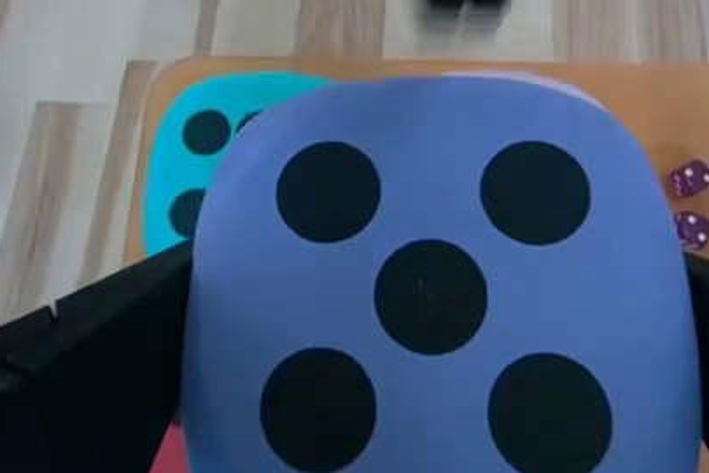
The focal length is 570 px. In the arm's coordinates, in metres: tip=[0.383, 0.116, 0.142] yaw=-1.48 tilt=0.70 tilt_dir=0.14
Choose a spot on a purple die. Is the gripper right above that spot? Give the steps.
Purple die: pixel (692, 177)
Going straight down, the gripper lands at: (428, 260)
Gap right in the image ≈ 0.128 m
Gap up in the image ≈ 0.060 m
Image right, in the arm's axes = (cos(yaw), sin(yaw)) = (cos(-1.48), sin(-1.48)) = (0.091, -0.996)
Image up, in the arm's axes = (-sin(yaw), cos(yaw)) = (0.996, 0.091)
Move = gap right × image right + gap up × image up = 0.128 × (0.091, -0.996) + 0.060 × (0.996, 0.091) = (0.071, -0.122) m
Goal = tip + move = (0.383, 0.116) + (0.071, -0.122) = (0.454, -0.006) m
Length of the move = √(0.071² + (-0.122)²) = 0.141 m
Lined up (within 0.02 m)? 0.141 ≥ 0.02, so no
